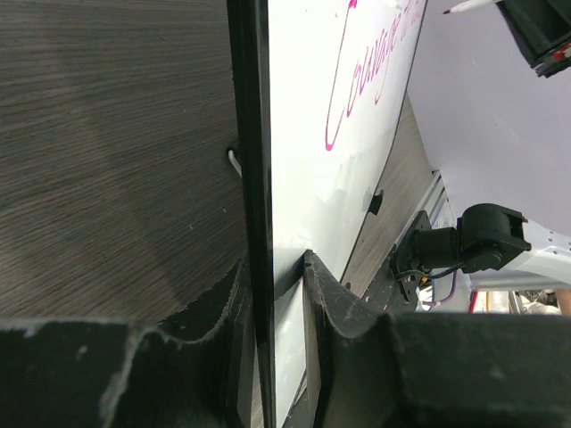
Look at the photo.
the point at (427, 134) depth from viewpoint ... 30.0in
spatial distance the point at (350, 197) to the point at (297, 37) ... 6.3in
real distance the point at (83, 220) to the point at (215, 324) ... 5.8in
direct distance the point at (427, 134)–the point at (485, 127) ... 4.4in
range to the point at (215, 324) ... 3.0in
